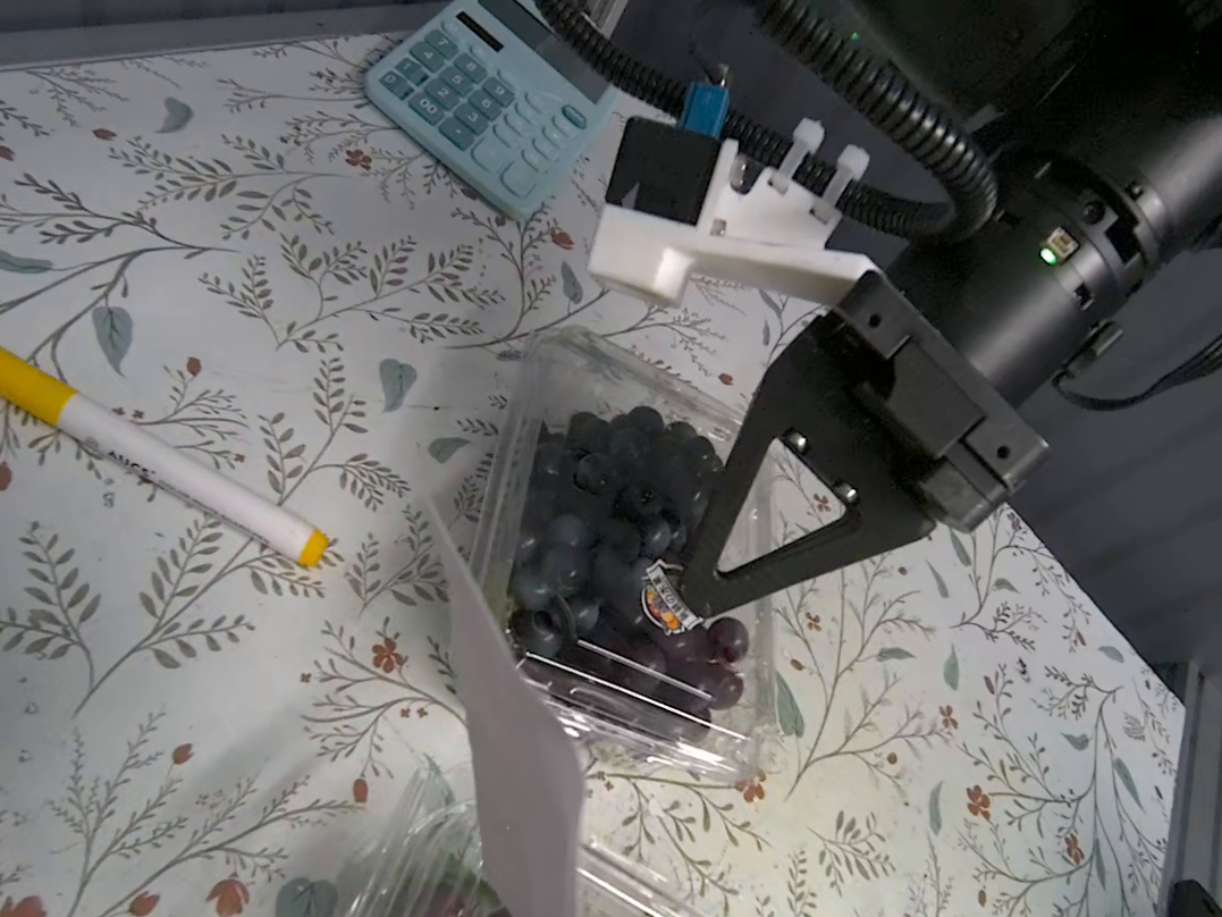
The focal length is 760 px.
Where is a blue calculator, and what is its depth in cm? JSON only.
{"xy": [494, 92], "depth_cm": 47.8}
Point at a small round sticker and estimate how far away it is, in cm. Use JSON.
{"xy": [664, 599], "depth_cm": 27.5}
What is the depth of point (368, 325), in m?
0.38
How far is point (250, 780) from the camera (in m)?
0.27
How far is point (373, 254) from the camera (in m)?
0.40
